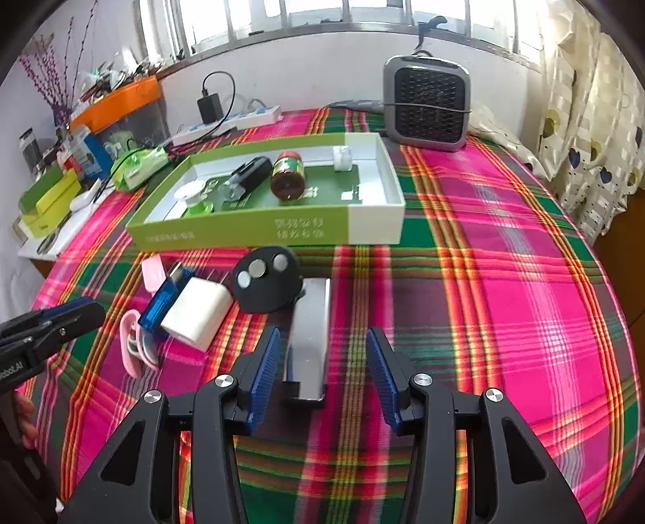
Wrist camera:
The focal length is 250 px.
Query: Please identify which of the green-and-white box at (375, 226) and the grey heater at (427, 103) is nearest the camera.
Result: green-and-white box
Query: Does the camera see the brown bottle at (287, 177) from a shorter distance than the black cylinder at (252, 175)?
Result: yes
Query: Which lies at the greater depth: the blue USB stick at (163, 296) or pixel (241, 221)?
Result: pixel (241, 221)
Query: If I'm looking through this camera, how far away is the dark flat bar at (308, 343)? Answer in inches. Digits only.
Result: 4.9
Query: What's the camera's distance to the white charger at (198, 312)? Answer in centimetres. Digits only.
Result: 13.1
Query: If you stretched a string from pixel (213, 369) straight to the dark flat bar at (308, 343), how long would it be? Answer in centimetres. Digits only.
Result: 6.0
